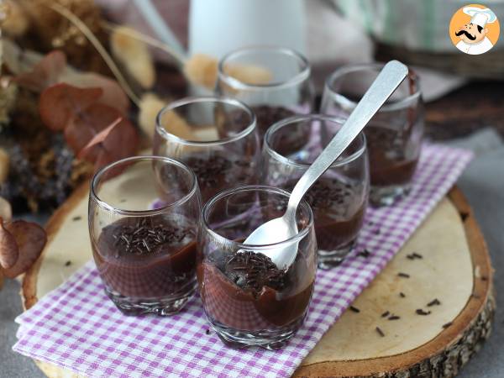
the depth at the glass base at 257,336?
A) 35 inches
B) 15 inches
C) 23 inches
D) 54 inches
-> C)
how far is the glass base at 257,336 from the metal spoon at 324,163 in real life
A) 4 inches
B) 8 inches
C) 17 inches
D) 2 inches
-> A)
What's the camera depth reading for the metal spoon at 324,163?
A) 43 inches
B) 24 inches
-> B)
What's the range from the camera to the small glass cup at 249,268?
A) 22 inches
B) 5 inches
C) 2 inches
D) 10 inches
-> A)
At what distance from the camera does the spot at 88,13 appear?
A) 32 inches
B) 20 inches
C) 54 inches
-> A)
